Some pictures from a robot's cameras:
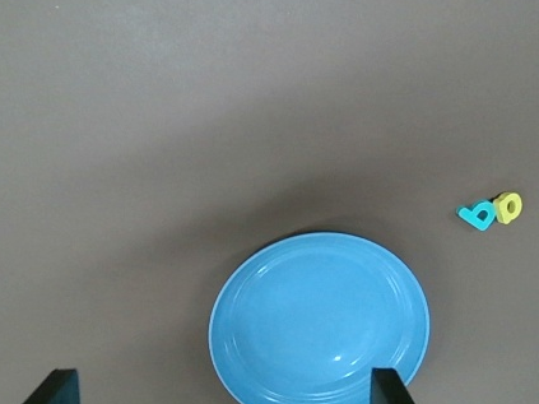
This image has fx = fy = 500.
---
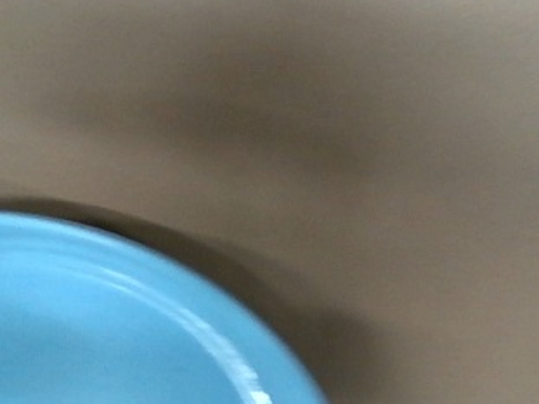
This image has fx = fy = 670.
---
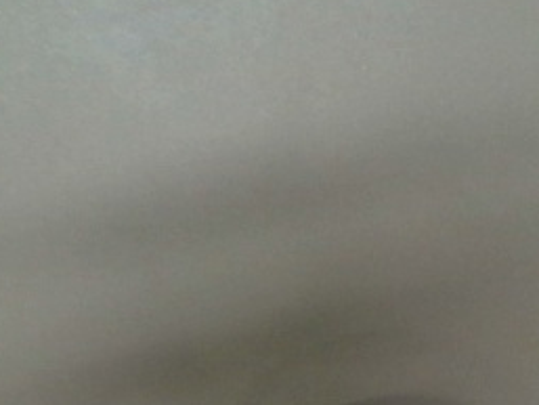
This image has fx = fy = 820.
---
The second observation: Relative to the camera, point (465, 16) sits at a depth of 169 millimeters.
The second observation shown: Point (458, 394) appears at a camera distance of 211 millimeters.
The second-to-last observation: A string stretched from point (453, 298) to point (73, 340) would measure 115 millimeters.
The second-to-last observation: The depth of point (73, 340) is 201 millimeters.
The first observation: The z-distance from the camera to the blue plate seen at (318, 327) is 462 millimeters.
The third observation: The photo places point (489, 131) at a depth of 422 millimeters.
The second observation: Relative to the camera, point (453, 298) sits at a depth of 198 millimeters.
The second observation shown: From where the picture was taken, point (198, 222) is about 190 millimeters away.
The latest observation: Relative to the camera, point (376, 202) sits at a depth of 424 millimeters.
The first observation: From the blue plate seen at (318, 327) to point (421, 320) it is 92 millimeters.
